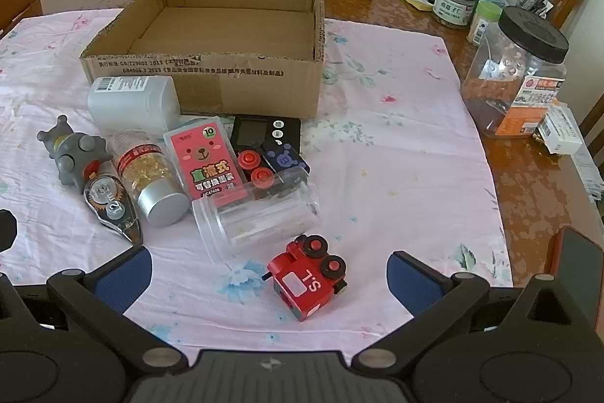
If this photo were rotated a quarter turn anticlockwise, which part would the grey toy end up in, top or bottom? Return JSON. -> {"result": "bottom"}
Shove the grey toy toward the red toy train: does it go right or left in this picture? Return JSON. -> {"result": "right"}
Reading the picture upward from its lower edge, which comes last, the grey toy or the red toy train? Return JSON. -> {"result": "the grey toy"}
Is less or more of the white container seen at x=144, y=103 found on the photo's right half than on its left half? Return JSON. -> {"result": "less"}
